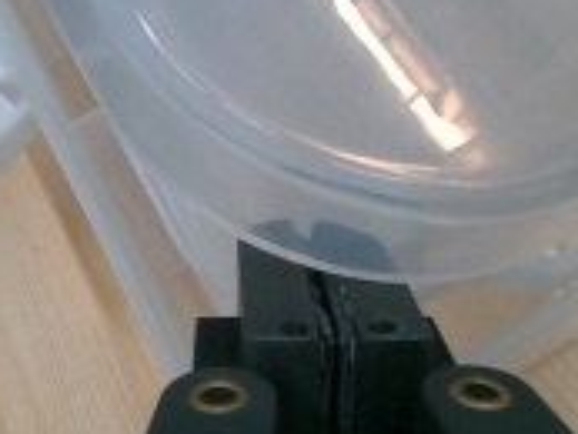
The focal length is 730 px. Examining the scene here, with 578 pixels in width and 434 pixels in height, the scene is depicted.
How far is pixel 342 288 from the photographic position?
93 millimetres

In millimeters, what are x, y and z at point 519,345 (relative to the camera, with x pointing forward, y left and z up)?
(243, -75, -42)

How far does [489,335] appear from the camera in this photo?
245 millimetres

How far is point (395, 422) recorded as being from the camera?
0.080m

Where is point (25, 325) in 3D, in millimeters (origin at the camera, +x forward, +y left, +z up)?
(266, 99, -41)

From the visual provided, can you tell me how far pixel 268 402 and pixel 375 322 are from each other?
1.9cm

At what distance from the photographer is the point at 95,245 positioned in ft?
0.907

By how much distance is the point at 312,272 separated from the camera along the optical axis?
0.329 feet

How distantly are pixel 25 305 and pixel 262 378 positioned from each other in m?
0.220

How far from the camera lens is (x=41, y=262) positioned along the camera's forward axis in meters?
0.276

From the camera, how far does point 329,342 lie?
83mm

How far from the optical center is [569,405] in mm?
234

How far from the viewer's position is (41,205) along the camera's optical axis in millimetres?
288

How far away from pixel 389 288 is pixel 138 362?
0.591ft

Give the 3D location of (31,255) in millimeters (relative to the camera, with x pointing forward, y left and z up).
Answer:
(278, 101, -15)
